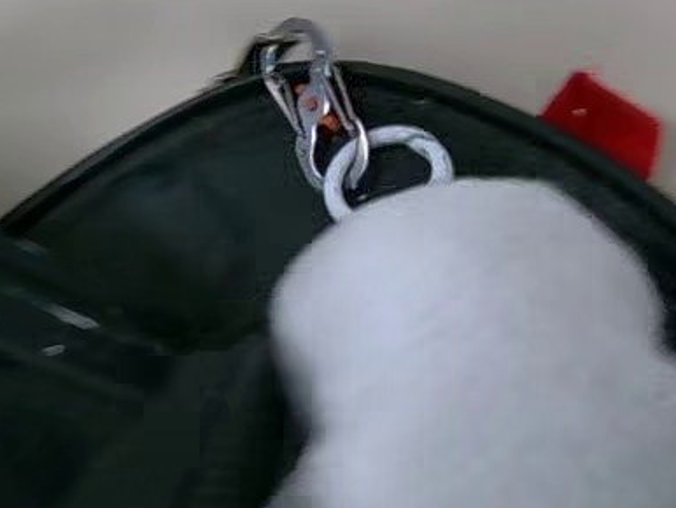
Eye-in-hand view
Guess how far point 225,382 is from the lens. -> 0.083 metres
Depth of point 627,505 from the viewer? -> 0.064 metres
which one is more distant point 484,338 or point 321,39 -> Point 321,39
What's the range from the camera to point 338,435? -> 0.076 metres
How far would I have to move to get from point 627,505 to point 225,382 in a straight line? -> 0.047 metres
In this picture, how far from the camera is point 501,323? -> 0.075 metres
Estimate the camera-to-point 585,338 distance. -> 0.074 metres
